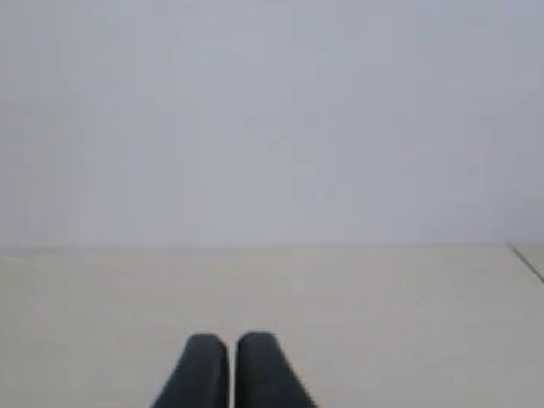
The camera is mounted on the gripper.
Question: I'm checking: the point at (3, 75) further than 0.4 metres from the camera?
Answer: yes

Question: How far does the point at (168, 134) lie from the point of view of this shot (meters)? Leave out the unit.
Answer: 0.684

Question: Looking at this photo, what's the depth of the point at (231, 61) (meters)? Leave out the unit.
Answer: 0.663

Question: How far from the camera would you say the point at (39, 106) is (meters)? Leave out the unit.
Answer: 0.656

